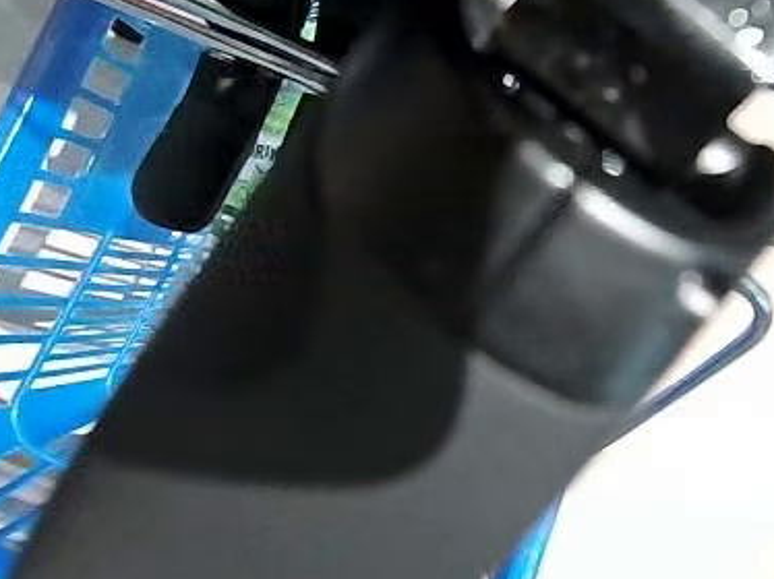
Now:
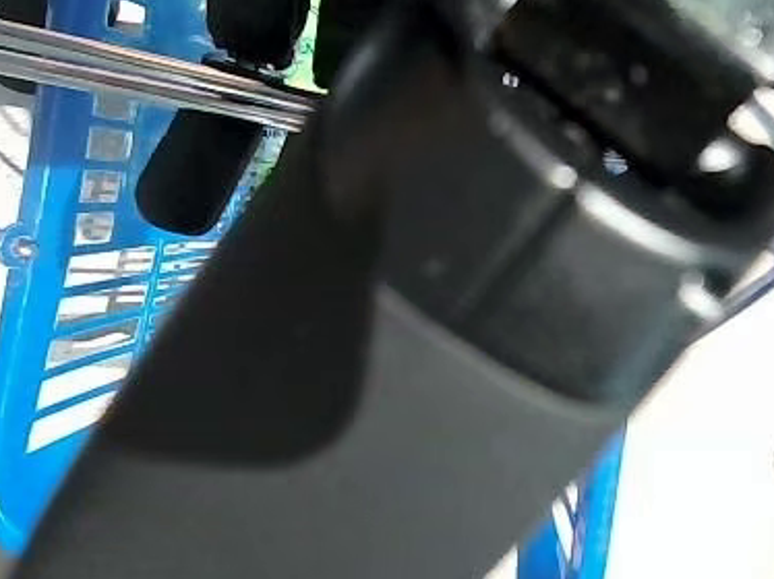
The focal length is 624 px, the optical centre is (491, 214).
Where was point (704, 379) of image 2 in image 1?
out of view
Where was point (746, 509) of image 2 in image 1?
out of view
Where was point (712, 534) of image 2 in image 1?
out of view
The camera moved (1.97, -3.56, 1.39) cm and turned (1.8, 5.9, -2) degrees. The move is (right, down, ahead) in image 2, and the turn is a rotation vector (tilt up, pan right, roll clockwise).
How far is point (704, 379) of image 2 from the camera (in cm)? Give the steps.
Match in image 1: out of view, so can't triangulate
Depth ≈ 85.0 cm
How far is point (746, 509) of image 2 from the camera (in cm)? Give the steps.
Match in image 1: out of view, so can't triangulate
Depth ≈ 98.2 cm
